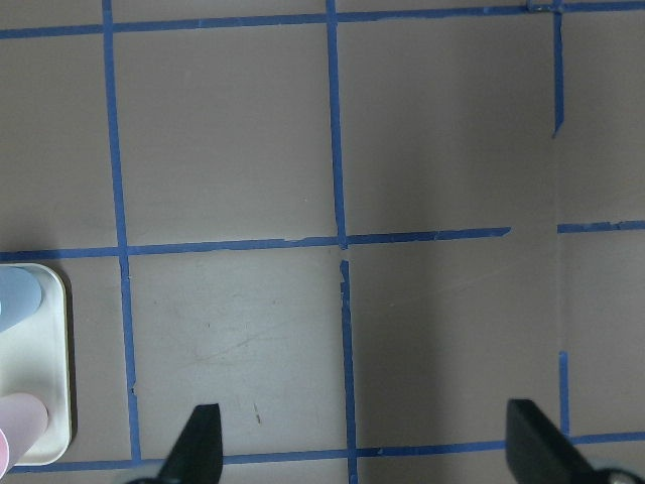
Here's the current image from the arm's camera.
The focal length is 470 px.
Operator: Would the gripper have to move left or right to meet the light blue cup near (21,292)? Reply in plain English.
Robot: With the gripper as reference, the light blue cup near (21,292) sits to the left.
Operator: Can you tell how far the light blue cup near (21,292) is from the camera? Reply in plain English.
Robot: The distance from the camera to the light blue cup near (21,292) is 46.8 cm.
